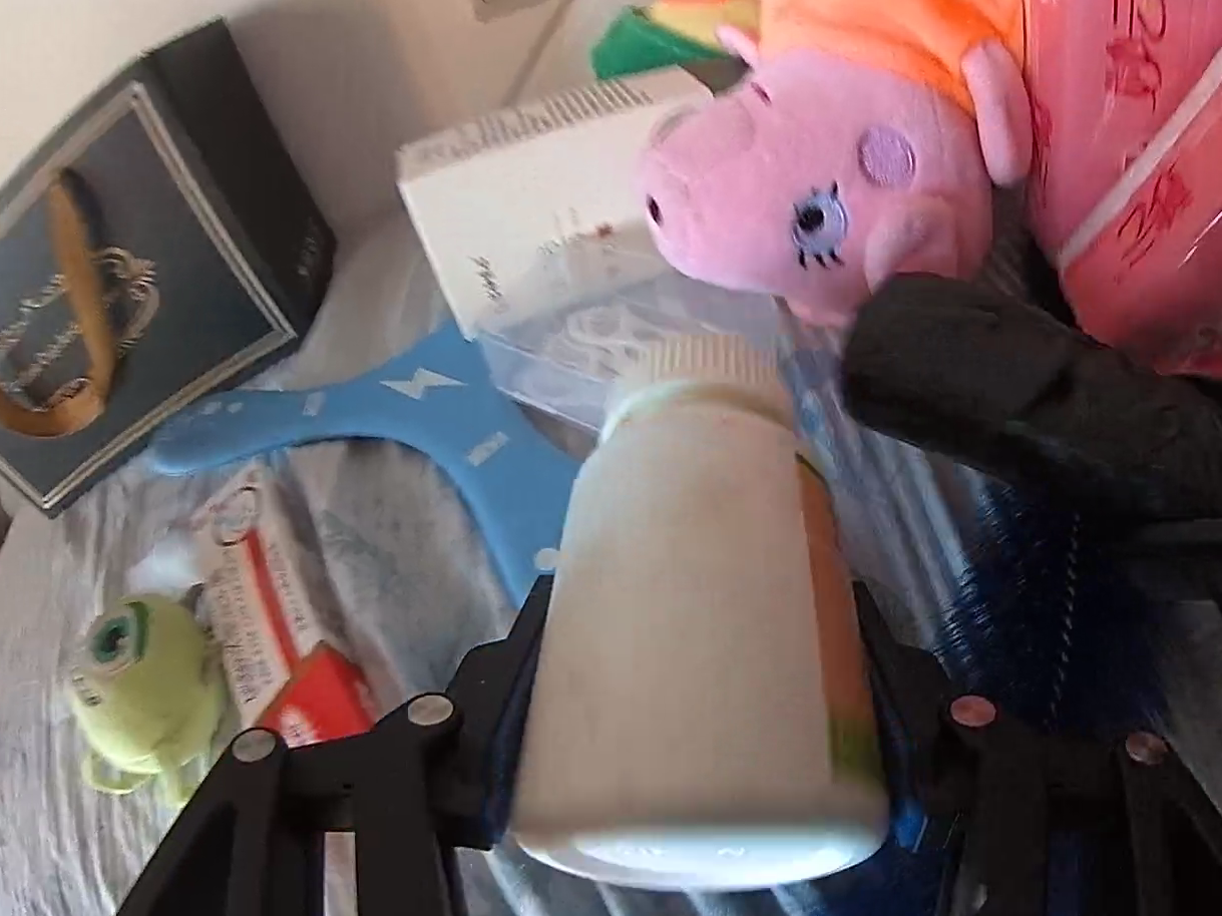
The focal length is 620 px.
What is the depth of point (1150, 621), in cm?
12.5
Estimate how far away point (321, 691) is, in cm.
13.6
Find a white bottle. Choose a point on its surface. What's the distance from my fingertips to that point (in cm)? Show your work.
Where the fingertips would meet: at (692, 596), depth ≈ 13.1 cm
White bottle: at (699, 737), depth ≈ 7.0 cm
Ahead = object depth - fingertip depth = 7.0 - 13.1 = -6.1 cm
Right of the fingertips ≈ 0.1 cm
Down from the fingertips ≈ 0.3 cm
Total distance = sqrt(ahead^2 + right^2 + down^2) = sqrt((-6.1)^2 + 0.1^2 + 0.3^2) = 6.1 cm
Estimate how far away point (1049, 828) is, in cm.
5.2
